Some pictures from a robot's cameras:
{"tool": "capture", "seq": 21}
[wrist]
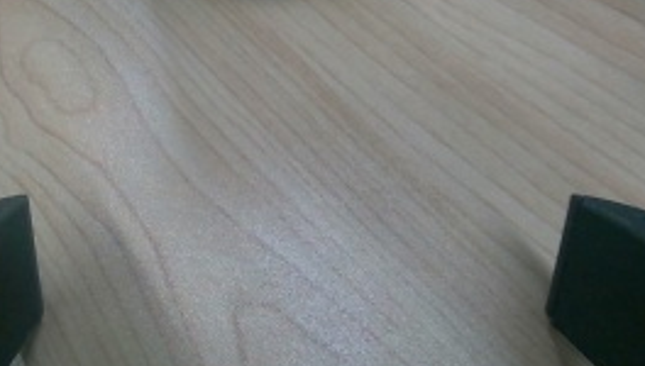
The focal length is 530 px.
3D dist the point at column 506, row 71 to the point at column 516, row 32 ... 1.8 cm
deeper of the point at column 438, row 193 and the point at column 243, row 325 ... the point at column 438, row 193
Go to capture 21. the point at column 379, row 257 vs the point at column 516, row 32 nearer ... the point at column 379, row 257
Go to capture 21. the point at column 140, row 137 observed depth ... 15.2 cm
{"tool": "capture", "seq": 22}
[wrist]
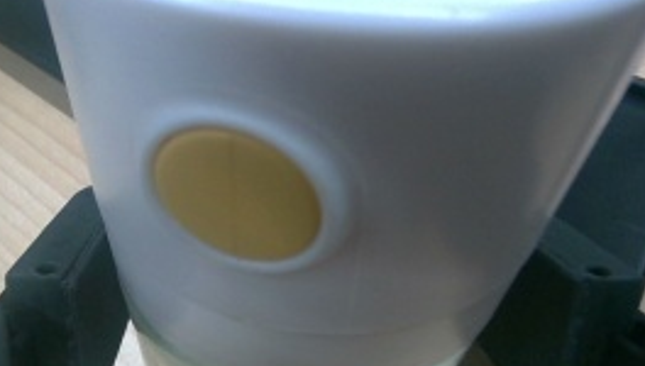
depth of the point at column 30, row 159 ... 23.2 cm
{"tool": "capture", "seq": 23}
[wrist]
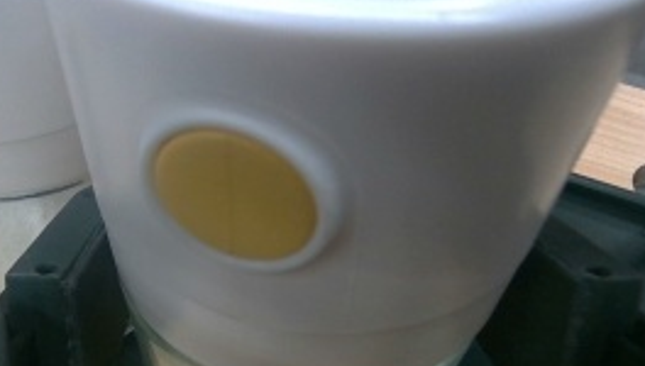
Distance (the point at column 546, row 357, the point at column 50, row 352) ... 6.8 cm
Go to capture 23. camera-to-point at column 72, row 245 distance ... 7.0 cm
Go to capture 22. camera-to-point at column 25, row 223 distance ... 20.7 cm
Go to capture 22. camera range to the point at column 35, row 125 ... 24.8 cm
